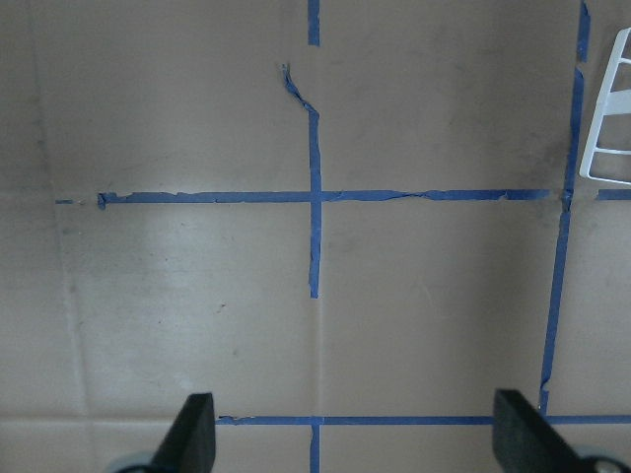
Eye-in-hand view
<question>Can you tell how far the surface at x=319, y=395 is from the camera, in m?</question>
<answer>0.477</answer>
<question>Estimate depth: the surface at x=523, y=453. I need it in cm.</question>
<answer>12.4</answer>
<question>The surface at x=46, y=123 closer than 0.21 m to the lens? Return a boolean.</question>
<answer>false</answer>
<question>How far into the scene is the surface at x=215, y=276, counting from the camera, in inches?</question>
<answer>17.7</answer>
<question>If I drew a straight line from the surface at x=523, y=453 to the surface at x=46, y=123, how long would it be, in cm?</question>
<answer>45.7</answer>
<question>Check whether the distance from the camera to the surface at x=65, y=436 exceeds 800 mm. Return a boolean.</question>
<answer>false</answer>
